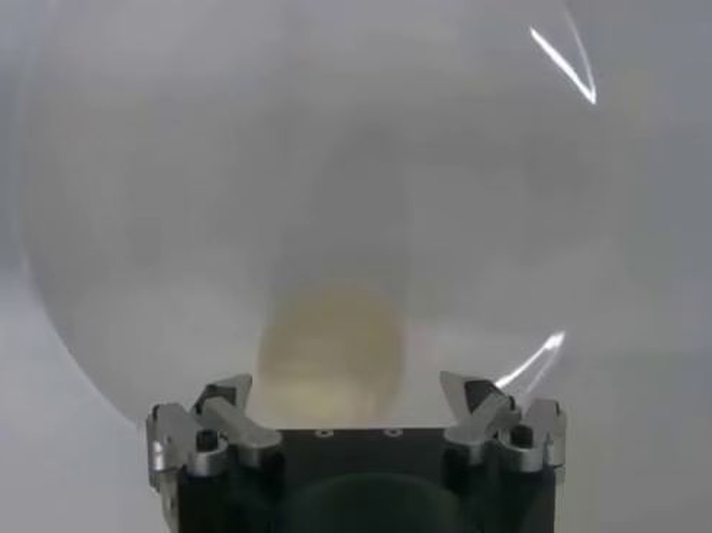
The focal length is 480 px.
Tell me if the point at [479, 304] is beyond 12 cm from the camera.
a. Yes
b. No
a
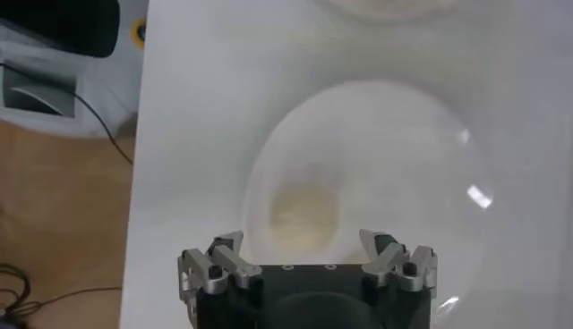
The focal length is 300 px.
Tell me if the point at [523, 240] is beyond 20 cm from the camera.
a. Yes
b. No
a
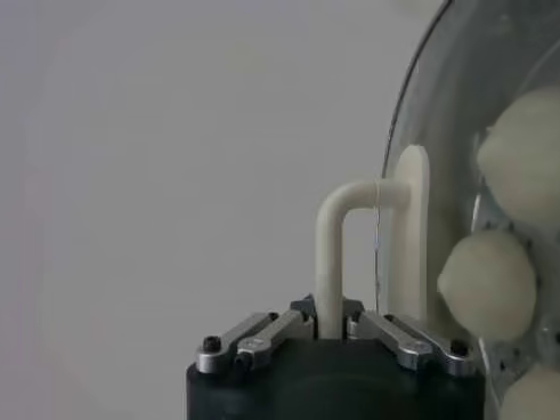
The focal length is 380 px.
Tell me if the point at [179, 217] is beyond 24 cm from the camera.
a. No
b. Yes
b
